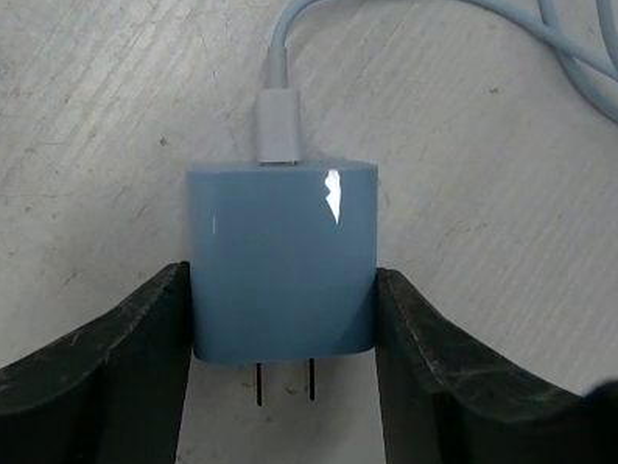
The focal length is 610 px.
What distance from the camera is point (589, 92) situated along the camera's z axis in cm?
16.7

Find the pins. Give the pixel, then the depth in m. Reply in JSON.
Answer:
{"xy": [312, 380], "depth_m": 0.163}

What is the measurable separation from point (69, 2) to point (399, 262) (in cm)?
10.3

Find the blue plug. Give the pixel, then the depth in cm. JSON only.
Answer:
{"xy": [282, 248], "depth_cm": 12.9}

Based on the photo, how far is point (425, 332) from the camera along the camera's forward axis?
102 mm

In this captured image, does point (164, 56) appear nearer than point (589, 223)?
Yes

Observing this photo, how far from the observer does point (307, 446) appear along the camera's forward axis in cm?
16.7

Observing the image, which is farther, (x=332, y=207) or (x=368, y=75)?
(x=368, y=75)

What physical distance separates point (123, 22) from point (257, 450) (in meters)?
0.11

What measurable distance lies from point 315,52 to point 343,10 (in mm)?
13

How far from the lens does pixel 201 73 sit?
14.5 cm

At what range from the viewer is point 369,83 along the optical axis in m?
0.15

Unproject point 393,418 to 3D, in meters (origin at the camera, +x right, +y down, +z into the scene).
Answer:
(0.016, 0.034, 0.114)

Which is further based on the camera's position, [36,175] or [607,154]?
[607,154]

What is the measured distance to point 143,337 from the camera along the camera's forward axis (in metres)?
0.10

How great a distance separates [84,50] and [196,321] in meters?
0.07

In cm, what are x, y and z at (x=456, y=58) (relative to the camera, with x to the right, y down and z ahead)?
(3.8, -4.5, 15.8)

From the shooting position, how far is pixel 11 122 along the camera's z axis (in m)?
0.14

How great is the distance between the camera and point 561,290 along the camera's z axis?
17.5 centimetres
